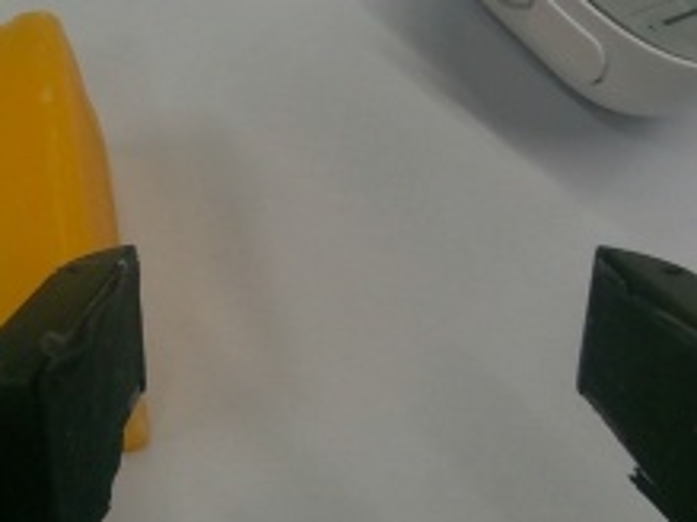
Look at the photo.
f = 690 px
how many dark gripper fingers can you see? two of them
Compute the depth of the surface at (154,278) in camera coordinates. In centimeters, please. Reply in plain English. I'd estimate 21.6cm.
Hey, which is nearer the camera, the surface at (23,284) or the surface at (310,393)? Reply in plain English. The surface at (23,284), I think.
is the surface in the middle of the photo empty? yes, nothing's on it there
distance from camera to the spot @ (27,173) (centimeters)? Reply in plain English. Depth: 15.5cm.
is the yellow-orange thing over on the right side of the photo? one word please no
